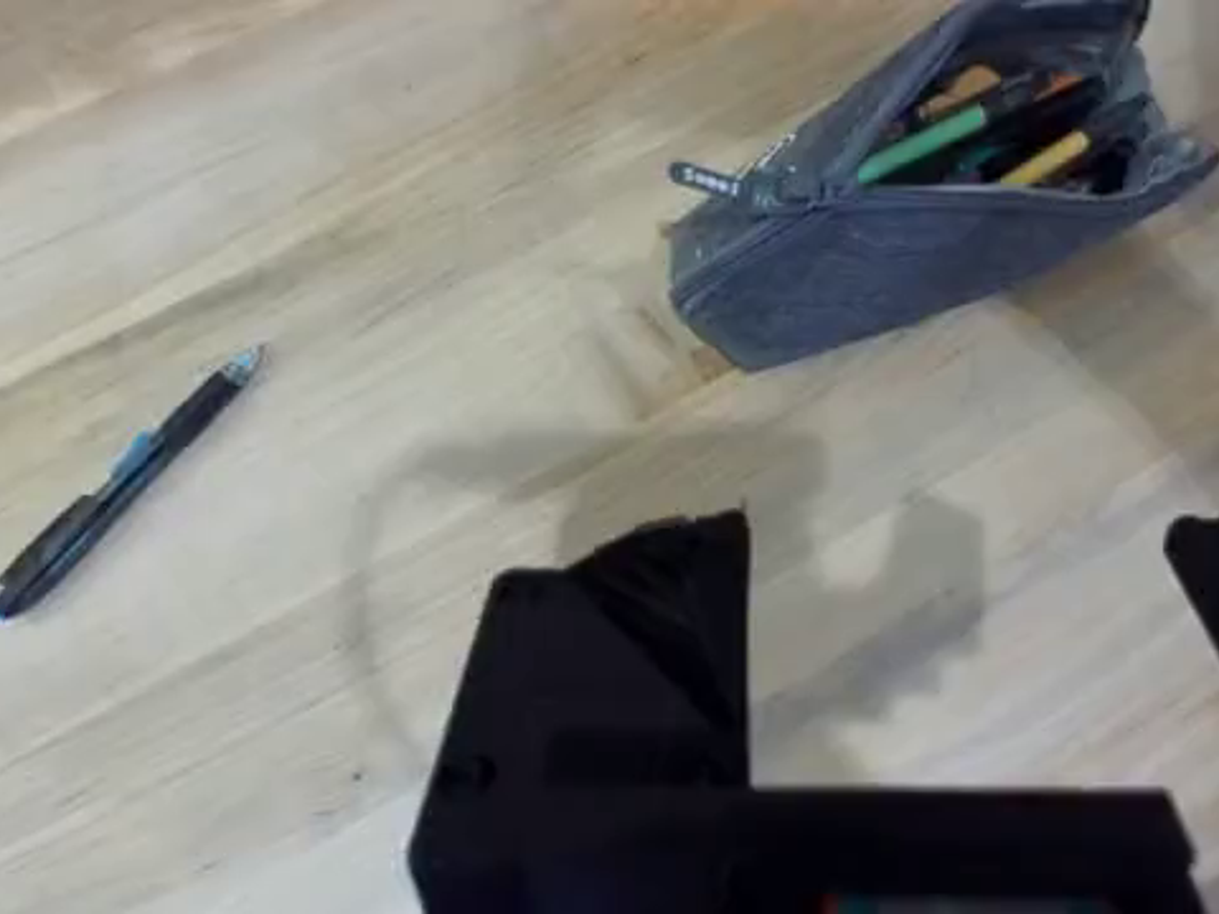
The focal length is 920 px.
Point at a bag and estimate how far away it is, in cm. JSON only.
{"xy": [923, 189], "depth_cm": 34.3}
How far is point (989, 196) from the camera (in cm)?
34.4
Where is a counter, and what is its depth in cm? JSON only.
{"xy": [326, 206], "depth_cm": 40.1}
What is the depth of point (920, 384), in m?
0.432
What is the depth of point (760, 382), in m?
0.422
